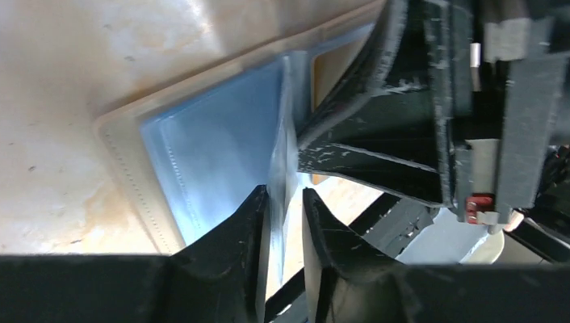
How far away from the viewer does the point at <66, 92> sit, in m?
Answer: Around 0.107 m.
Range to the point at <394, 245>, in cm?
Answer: 39.6 cm.
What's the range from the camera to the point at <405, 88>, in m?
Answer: Its depth is about 0.109 m.
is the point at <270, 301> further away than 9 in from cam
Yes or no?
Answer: Yes
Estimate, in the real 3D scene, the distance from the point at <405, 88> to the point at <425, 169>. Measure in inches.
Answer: Just about 2.1 in.
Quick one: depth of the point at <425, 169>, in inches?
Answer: The point at <425, 169> sits about 5.9 in away.
